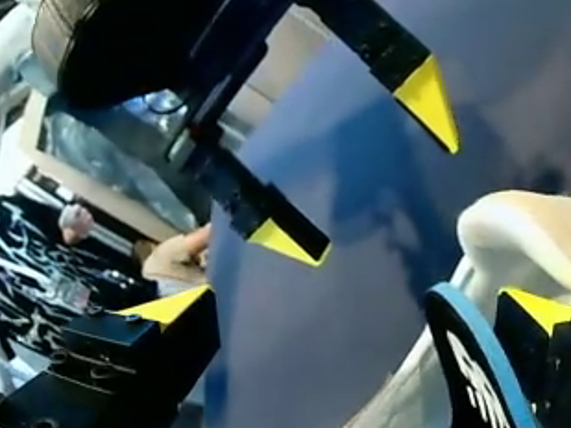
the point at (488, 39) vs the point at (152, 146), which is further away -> The point at (152, 146).
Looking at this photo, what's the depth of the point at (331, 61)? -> 25.9 in.
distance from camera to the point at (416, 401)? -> 5.5 in.
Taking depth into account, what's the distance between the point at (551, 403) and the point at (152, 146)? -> 98.3 in.
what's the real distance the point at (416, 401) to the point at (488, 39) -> 12.9 in.
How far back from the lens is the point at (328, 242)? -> 8.1 in.
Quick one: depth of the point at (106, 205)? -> 103.3 in.
